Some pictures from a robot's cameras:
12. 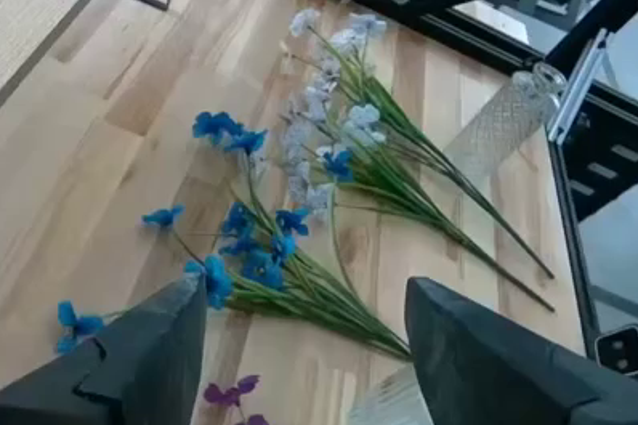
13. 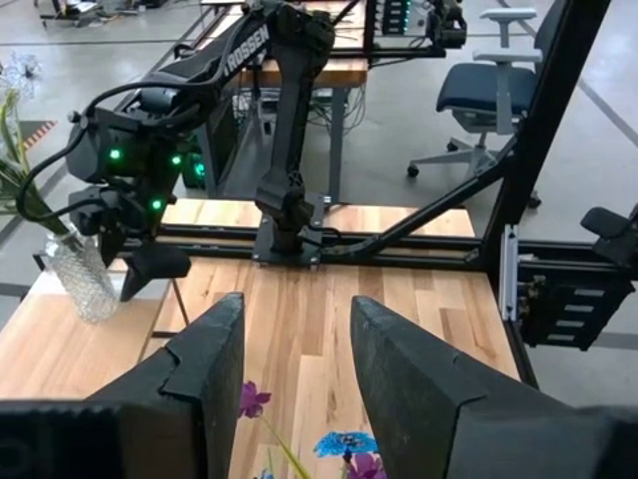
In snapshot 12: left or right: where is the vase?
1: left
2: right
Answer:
2
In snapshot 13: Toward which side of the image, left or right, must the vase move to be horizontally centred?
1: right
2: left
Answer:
1
